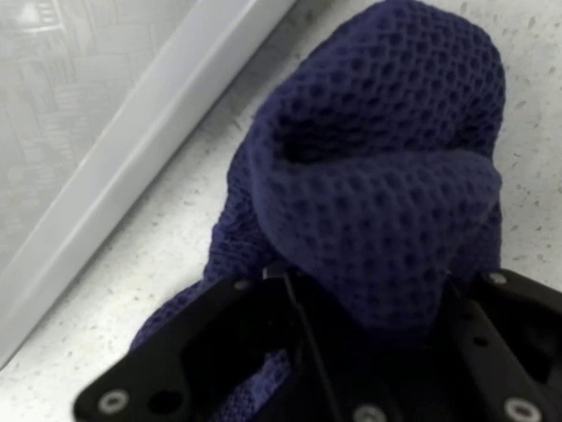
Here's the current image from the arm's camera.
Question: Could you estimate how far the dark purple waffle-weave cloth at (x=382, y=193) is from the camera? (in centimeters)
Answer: Approx. 8.7 cm.

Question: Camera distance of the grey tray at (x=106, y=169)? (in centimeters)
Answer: Approx. 14.4 cm.

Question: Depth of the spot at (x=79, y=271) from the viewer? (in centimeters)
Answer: Approx. 15.9 cm.

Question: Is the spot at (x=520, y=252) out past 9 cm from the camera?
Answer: Yes.

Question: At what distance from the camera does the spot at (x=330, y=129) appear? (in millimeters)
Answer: Approx. 97 mm.

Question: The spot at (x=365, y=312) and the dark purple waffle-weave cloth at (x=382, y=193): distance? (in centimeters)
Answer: Approx. 2.9 cm.

